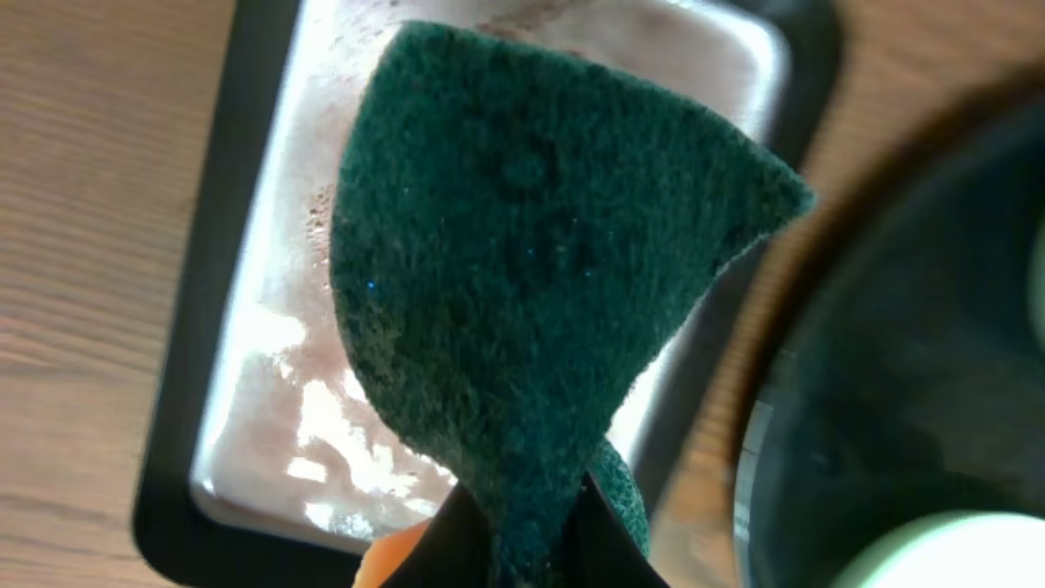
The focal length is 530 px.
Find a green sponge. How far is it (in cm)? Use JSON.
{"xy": [557, 196], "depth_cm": 7.0}
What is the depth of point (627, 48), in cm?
20.1
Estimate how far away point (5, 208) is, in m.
0.200
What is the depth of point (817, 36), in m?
0.206
